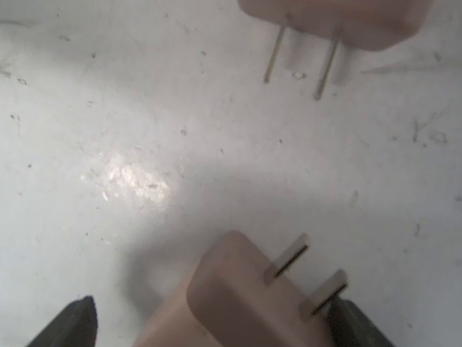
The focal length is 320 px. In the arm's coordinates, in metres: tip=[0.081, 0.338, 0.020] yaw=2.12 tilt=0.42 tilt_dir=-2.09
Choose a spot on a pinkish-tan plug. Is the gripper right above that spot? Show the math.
Pinkish-tan plug: at (235, 335)
Going straight down, the gripper lands at: (214, 318)
Offset right in the image: about 0.008 m
Offset up in the image: about 0.008 m (as if seen from straight overhead; perspective puts the point's pixel below the landing spot)
Image right, in the arm's axes = (cos(yaw), sin(yaw)) = (cos(2.12), sin(2.12)) = (-0.522, 0.853)
Image up, in the arm's axes = (-sin(yaw), cos(yaw)) = (-0.853, -0.522)
Move = offset right * image right + offset up * image up = 0.008 * (-0.522, 0.853) + 0.008 * (-0.853, -0.522) = (-0.011, 0.003) m
New position = tip + move = (0.081, 0.338) + (-0.011, 0.003) = (0.070, 0.341) m
Length of the move = sqrt((-0.011)^2 + 0.003^2) = 0.011 m
Lined up (within 0.02 m)? 0.011 < 0.02, so yes
